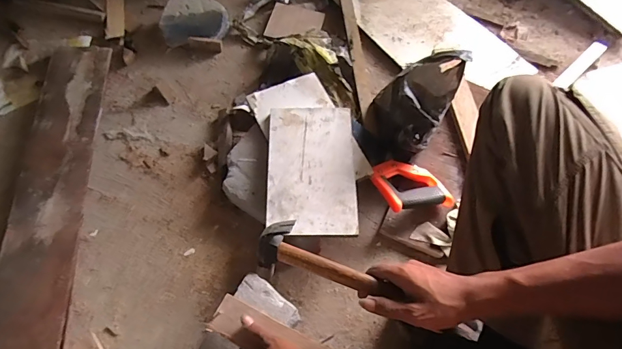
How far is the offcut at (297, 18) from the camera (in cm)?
94.3
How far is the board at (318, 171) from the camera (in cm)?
68.0
